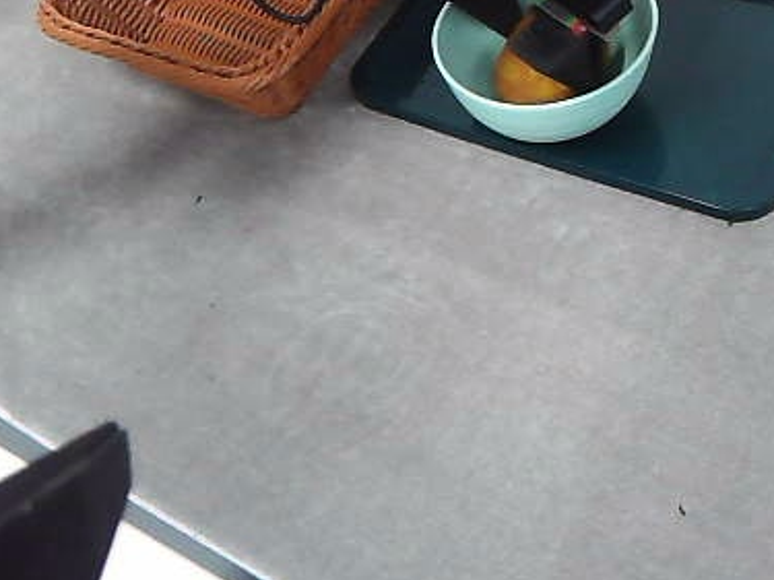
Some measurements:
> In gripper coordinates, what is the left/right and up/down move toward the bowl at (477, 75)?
right: 0.2 in; down: 1.4 in
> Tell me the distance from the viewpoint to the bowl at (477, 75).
20.3 in
